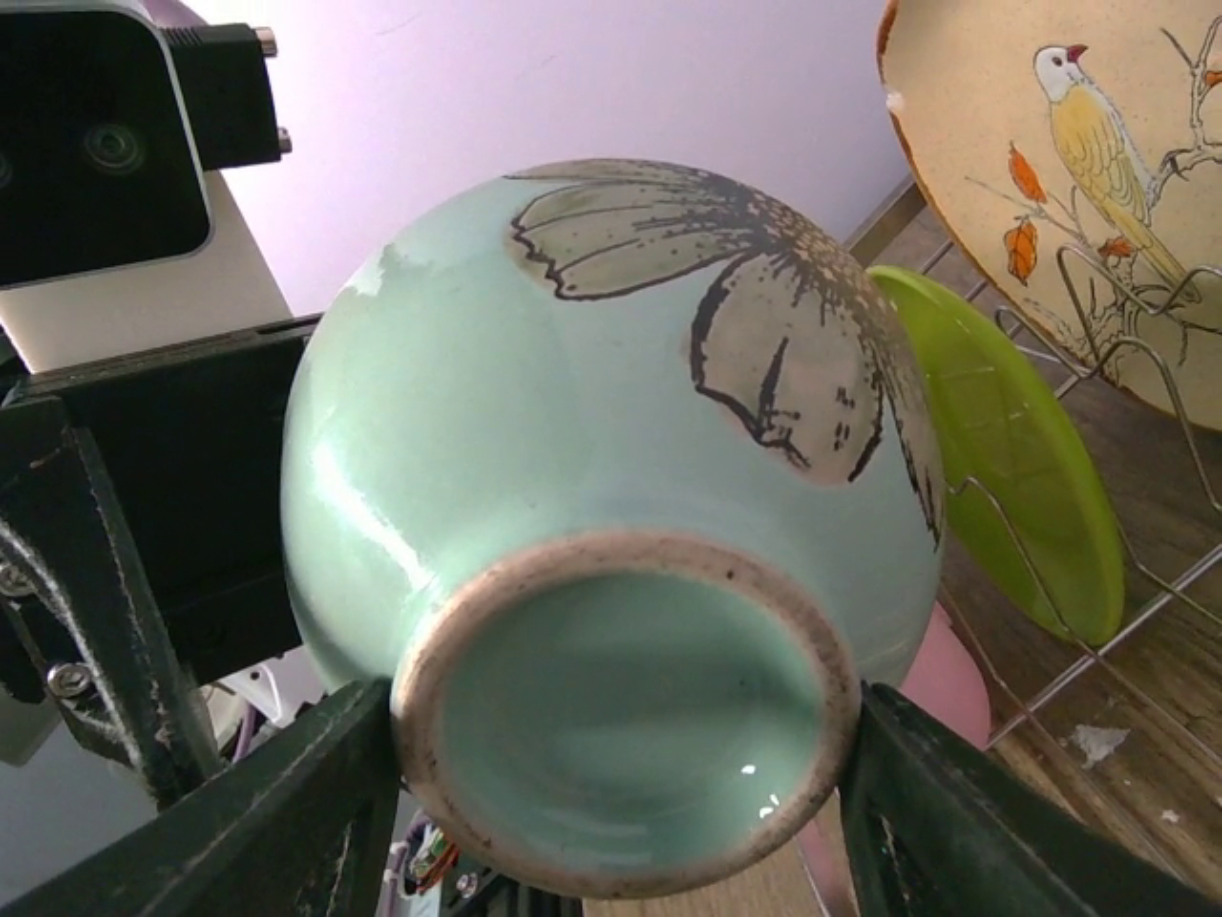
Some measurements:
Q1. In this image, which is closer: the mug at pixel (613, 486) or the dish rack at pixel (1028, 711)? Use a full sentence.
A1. When the mug at pixel (613, 486) and the dish rack at pixel (1028, 711) are compared by distance to the camera, the closer is the mug.

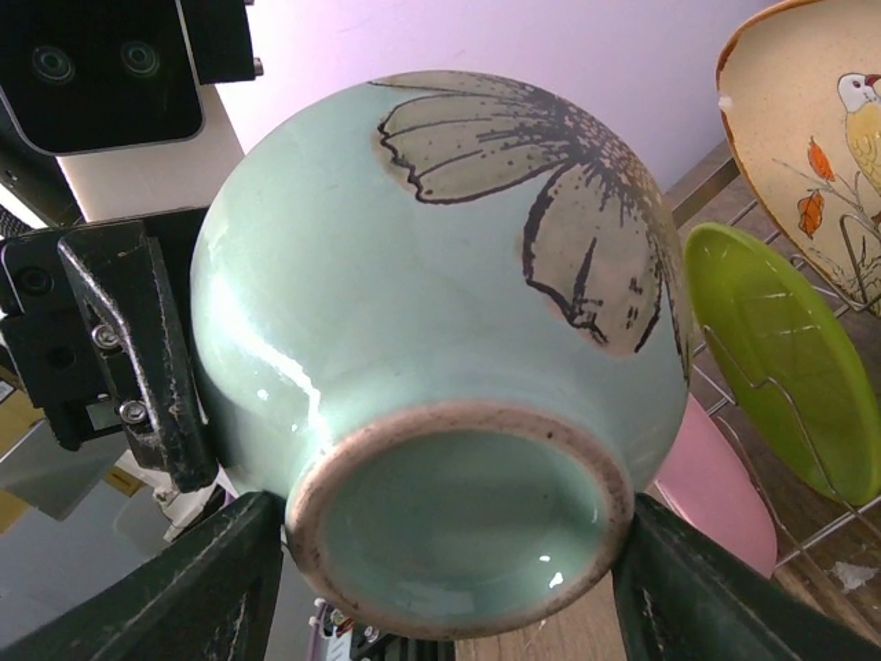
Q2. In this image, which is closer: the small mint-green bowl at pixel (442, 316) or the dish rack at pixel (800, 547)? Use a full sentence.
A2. When the small mint-green bowl at pixel (442, 316) and the dish rack at pixel (800, 547) are compared by distance to the camera, the closer is the small mint-green bowl.

